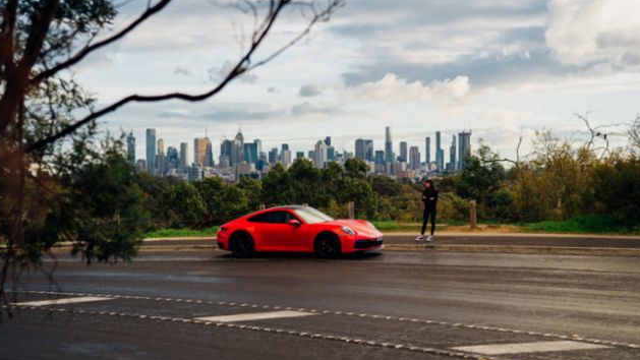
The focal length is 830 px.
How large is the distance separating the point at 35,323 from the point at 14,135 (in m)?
8.36

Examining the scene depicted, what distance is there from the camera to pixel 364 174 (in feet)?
235

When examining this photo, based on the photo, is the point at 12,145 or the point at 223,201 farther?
the point at 223,201

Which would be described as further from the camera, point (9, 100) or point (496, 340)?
point (496, 340)

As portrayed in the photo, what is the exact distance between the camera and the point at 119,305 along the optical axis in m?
14.5

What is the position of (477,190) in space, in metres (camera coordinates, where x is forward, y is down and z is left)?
(39.09, 0.50, -7.41)

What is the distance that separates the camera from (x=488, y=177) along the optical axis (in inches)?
1552

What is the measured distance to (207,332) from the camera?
38.1 ft

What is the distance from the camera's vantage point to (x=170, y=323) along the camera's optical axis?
490 inches

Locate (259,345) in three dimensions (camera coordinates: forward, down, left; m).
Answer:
(10.53, 2.10, 0.76)

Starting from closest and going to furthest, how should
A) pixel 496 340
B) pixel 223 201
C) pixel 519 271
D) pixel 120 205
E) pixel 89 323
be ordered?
pixel 120 205
pixel 496 340
pixel 89 323
pixel 519 271
pixel 223 201

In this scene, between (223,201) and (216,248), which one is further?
(223,201)

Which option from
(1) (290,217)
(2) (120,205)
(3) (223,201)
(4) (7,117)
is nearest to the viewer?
(4) (7,117)

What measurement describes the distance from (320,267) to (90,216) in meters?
13.3

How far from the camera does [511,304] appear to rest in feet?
43.2

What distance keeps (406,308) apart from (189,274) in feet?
24.4

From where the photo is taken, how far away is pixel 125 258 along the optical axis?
6035 mm

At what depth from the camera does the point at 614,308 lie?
12531 millimetres

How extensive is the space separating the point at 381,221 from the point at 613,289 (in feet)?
64.6

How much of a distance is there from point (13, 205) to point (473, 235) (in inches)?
858

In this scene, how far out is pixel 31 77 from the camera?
196 inches

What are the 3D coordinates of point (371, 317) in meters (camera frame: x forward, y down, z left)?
(12.22, 2.03, -0.76)

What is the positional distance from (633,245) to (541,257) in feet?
10.1
